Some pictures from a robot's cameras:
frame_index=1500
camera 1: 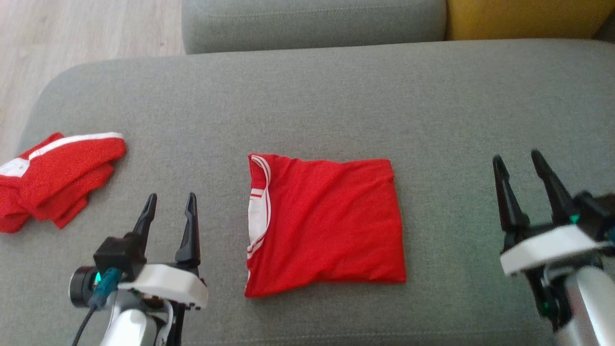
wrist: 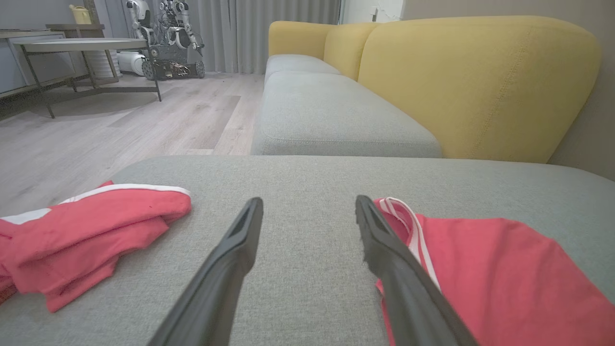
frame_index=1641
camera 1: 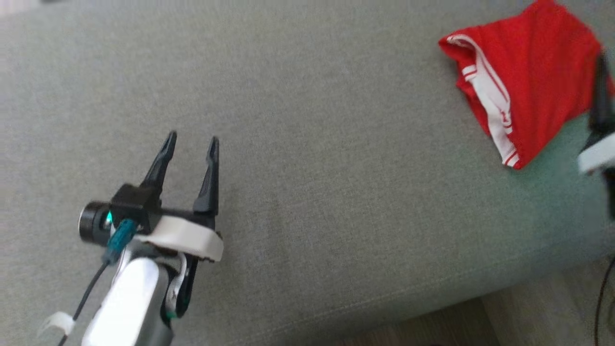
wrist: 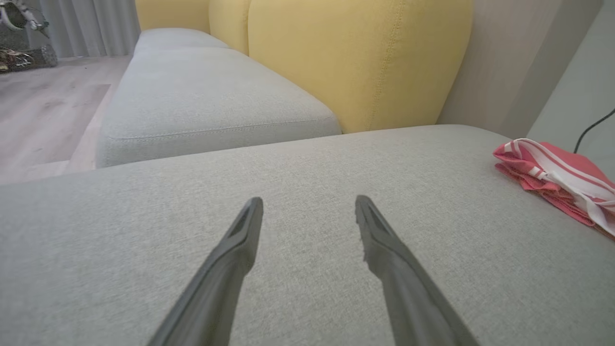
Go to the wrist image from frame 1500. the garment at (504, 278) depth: 195 millimetres
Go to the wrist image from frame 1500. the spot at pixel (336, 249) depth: 254 millimetres
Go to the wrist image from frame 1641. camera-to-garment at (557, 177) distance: 280 millimetres
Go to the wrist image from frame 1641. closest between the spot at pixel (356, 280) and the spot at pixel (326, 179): The spot at pixel (356, 280)
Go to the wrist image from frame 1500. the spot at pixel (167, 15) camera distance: 2706 millimetres
